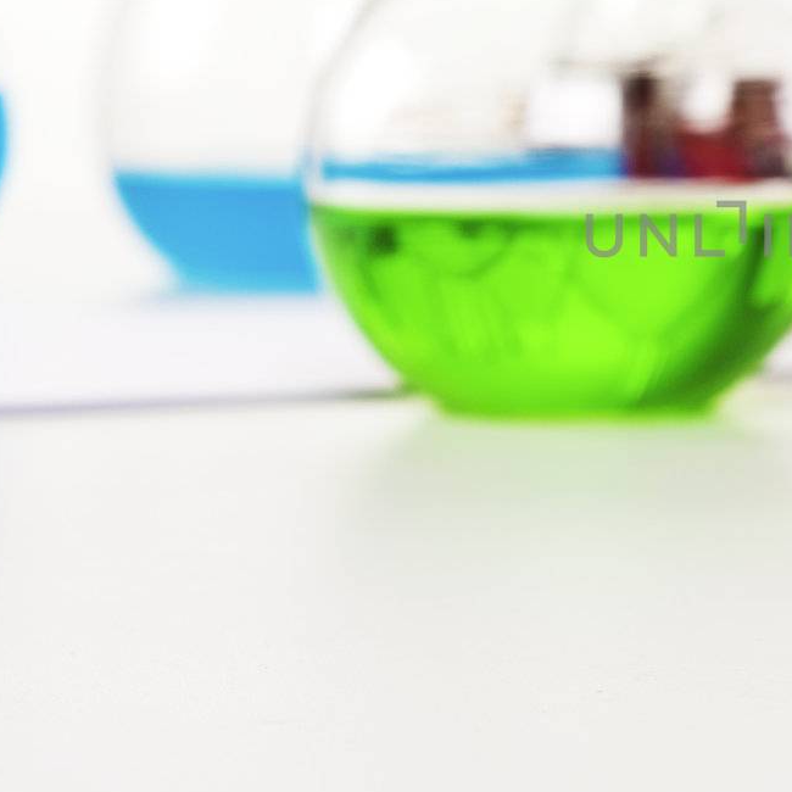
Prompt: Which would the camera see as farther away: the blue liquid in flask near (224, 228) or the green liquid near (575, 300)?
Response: Looks like the blue liquid in flask.

